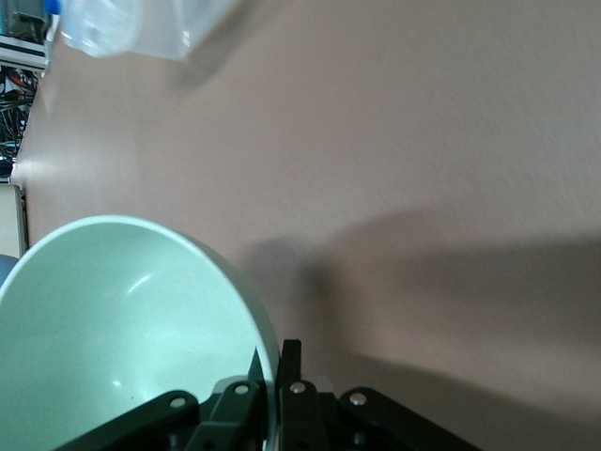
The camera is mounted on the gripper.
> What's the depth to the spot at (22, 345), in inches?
6.4 in.
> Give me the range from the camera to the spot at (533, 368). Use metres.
0.111 m.
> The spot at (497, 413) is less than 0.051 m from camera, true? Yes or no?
No.
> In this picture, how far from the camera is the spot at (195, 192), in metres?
0.272 m.
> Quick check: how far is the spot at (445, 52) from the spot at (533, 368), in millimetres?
108 mm.
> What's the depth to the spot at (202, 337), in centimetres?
18.0 cm.
